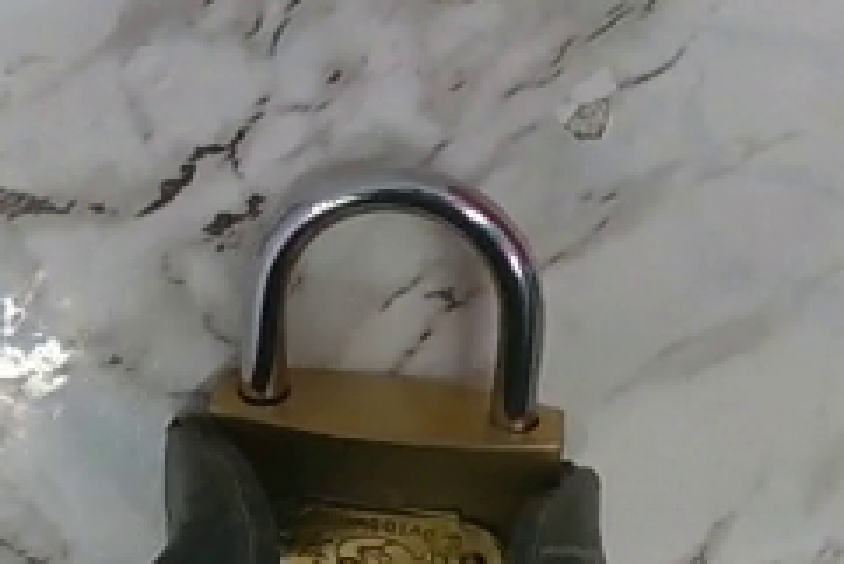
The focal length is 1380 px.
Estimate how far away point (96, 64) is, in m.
0.129
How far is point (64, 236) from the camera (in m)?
0.137
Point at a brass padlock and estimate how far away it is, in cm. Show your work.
Location: (393, 474)
Opposite edges: (222, 422), (562, 422)
Size in the image = 562 − 222 = 340 px
Physical size ≈ 3.6 cm
Distance = focal length × physical size ÷ size in the image = 1380 × 3.6 ÷ 340 = 14.6 cm
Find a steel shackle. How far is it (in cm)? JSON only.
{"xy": [341, 194], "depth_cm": 13.8}
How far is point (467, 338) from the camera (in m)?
0.150
